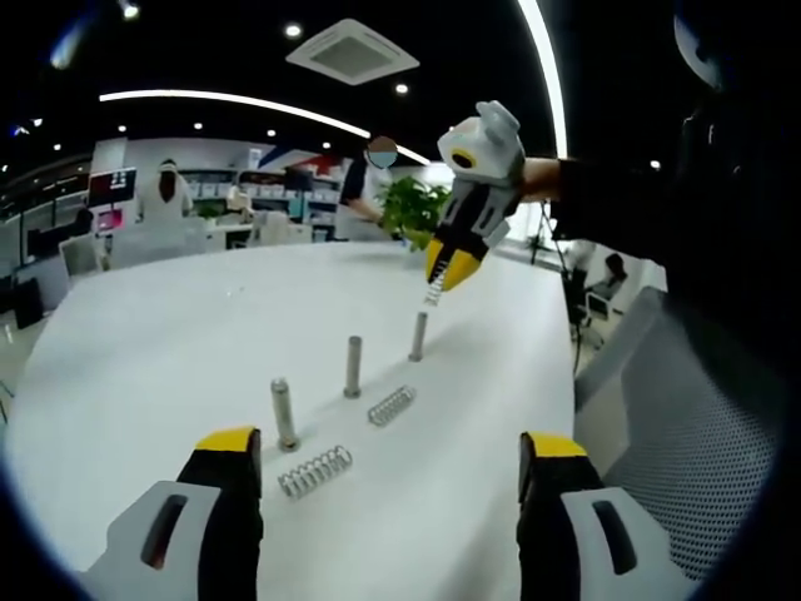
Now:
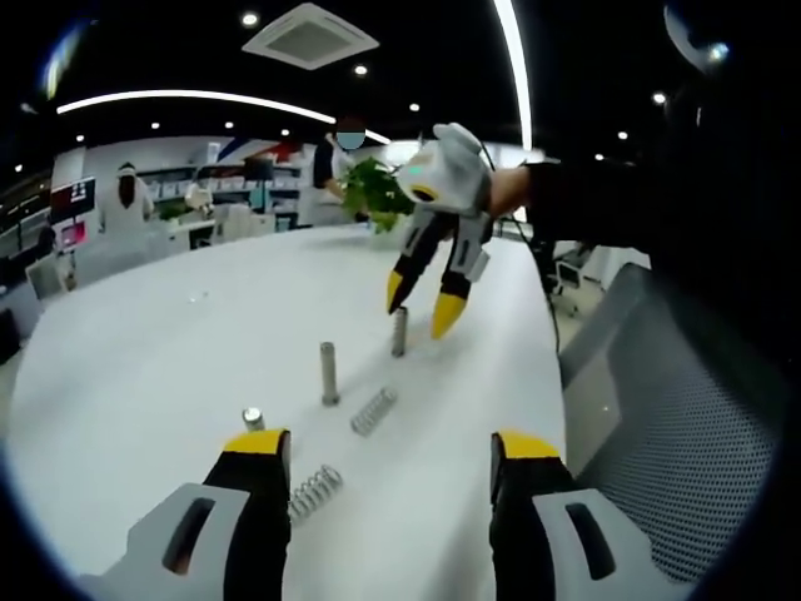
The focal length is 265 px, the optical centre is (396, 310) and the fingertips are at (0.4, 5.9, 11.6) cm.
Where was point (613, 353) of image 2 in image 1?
[627, 374]
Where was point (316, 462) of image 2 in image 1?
[330, 443]
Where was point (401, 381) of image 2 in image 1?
[418, 382]
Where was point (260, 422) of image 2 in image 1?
[286, 394]
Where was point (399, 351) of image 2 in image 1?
[417, 356]
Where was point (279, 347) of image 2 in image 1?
[308, 343]
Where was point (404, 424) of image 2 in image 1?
[421, 422]
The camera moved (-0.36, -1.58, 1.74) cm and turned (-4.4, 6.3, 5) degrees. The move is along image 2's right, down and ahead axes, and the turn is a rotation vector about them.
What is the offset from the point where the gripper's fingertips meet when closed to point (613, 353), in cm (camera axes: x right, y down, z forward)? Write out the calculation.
Same point in image 1: (627, 374)
Lens distortion: too large to triangulate
Depth ≈ 22.6 cm
Right of the camera ≈ 25.0 cm
Down from the camera ≈ 5.0 cm
Offset = (right, down, depth) - fingertips = (25.0, 5.0, 22.6) - (0.4, 5.9, 11.6) = (24.6, -0.9, 11.0) cm
Between the fingers? no
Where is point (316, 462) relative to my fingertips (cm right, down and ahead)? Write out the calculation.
Same point in image 1: (330, 443)
Lens distortion: too large to triangulate
Depth ≈ 15.8 cm
Right of the camera ≈ -5.7 cm
Down from the camera ≈ 10.7 cm
Offset = (right, down, depth) - fingertips = (-5.7, 10.7, 15.8) - (0.4, 5.9, 11.6) = (-6.1, 4.8, 4.2) cm
Between the fingers? no
